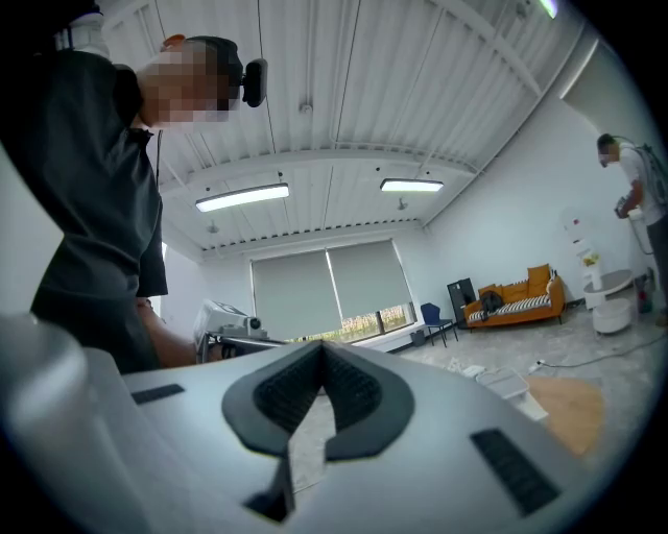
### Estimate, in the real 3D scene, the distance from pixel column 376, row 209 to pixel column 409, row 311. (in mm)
2555 mm

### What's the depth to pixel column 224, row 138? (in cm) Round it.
120 cm

